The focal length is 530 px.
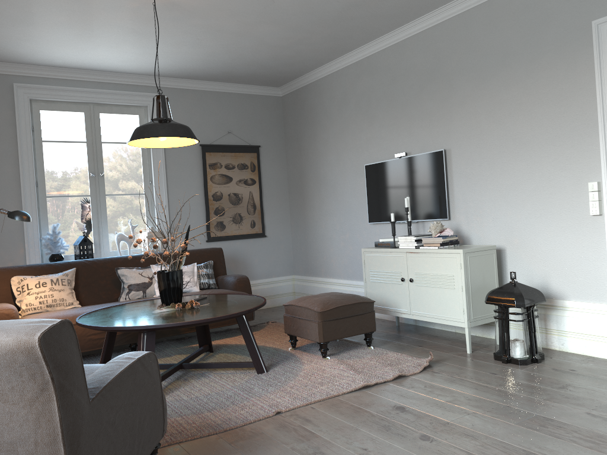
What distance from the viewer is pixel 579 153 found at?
11.7ft

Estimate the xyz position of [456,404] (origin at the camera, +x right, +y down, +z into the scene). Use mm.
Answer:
(822, 971, 2820)

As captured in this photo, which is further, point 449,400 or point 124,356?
point 449,400

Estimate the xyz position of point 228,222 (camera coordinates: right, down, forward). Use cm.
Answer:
(-89, -2, 624)

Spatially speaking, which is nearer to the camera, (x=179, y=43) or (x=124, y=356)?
(x=124, y=356)

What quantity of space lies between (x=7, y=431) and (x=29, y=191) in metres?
4.07

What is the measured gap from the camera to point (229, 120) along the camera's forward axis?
20.8ft

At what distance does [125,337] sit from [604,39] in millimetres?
4074

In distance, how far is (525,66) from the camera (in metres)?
3.85

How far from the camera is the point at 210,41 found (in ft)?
15.8

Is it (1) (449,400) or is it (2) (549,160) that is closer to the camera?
(1) (449,400)

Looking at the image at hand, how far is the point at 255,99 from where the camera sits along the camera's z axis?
21.4 ft

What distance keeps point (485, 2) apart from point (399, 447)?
3.39 m

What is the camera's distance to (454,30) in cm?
437

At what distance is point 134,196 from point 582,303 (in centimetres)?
439

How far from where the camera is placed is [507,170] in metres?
4.03

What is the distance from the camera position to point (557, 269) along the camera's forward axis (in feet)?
12.3

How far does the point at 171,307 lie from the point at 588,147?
3.02 metres

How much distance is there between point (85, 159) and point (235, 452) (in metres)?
4.01

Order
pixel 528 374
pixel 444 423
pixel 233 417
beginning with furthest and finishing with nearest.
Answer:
pixel 528 374 > pixel 233 417 > pixel 444 423

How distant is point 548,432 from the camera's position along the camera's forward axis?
2398 mm

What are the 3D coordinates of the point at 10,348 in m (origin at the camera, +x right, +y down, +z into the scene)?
(-0.84, 0.36, 1.50)

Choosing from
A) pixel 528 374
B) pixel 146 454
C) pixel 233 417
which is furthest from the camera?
pixel 528 374
